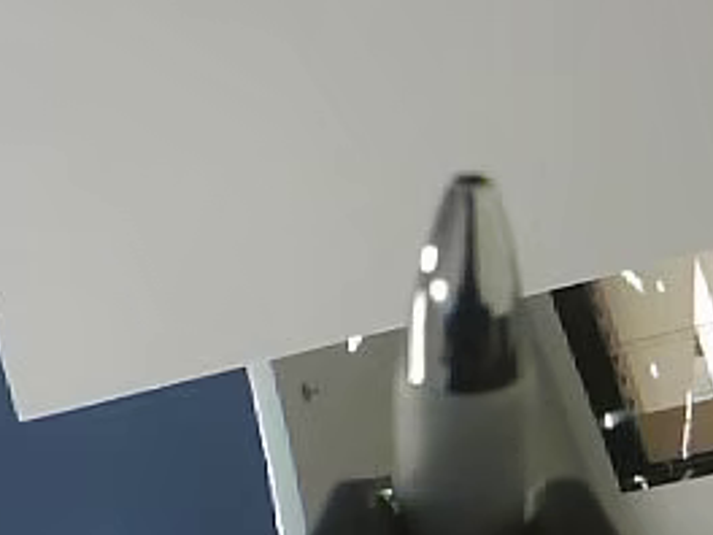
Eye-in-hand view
The real-world distance between the point at (676, 252) and the point at (9, 217) is approximately 24.2 inches.
In camera coordinates, the point at (12, 44) has a depth of 48.6 inches.
The point at (576, 68) and the point at (576, 171) sit about 3.4 inches from each other.
The photo places the point at (676, 252) at a depth of 43.5 inches.
From the viewpoint of this photo, the point at (549, 122) is 43.9 inches away.
